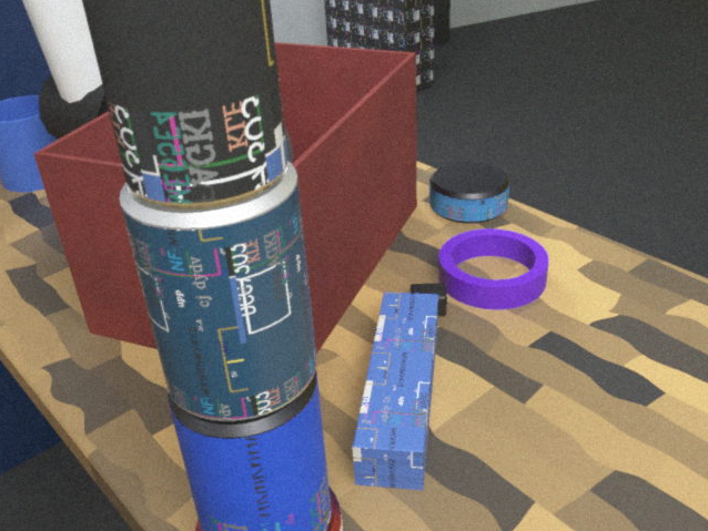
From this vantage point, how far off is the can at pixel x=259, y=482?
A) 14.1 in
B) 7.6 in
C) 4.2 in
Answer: A) 14.1 in
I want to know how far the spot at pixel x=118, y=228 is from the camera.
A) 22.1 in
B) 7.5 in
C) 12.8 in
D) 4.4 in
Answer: A) 22.1 in
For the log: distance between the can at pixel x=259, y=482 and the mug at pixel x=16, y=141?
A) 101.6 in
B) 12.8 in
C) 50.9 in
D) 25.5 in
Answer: D) 25.5 in
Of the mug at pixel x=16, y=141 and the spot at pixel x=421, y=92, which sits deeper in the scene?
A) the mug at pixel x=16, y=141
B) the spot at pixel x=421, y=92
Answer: B) the spot at pixel x=421, y=92
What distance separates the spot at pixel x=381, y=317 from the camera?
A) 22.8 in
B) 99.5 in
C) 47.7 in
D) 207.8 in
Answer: A) 22.8 in
